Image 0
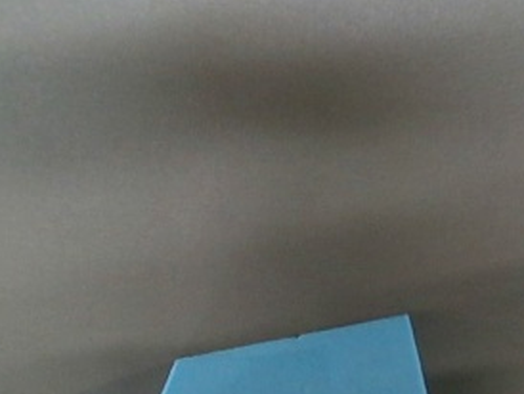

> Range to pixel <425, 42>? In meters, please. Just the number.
0.16
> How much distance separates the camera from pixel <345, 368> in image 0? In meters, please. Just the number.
0.16
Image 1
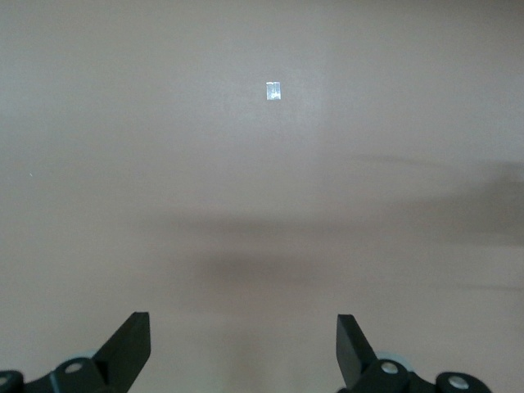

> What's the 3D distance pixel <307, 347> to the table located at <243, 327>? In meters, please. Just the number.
0.14
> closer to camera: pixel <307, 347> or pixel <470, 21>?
pixel <470, 21>
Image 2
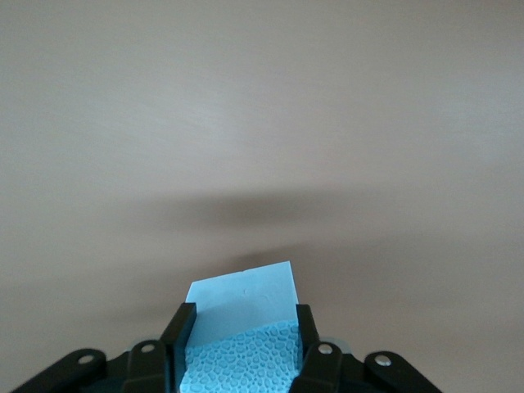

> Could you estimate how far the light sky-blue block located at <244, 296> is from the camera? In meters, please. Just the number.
0.16
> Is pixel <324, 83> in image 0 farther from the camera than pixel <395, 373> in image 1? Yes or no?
yes
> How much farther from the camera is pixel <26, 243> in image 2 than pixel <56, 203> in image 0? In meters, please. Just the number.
0.09
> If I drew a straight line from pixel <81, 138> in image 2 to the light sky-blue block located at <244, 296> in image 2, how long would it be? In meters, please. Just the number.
0.20
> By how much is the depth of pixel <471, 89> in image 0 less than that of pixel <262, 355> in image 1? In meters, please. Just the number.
0.49
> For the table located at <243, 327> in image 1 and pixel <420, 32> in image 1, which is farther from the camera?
table located at <243, 327> in image 1
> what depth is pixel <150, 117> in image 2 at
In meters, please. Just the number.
0.27
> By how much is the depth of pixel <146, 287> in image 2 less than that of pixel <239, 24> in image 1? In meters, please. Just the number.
0.26
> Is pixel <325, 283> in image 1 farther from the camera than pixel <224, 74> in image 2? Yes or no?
yes
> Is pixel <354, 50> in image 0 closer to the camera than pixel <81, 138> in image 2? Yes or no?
yes
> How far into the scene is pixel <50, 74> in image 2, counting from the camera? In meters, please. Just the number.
0.25
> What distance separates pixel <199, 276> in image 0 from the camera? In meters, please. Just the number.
0.18
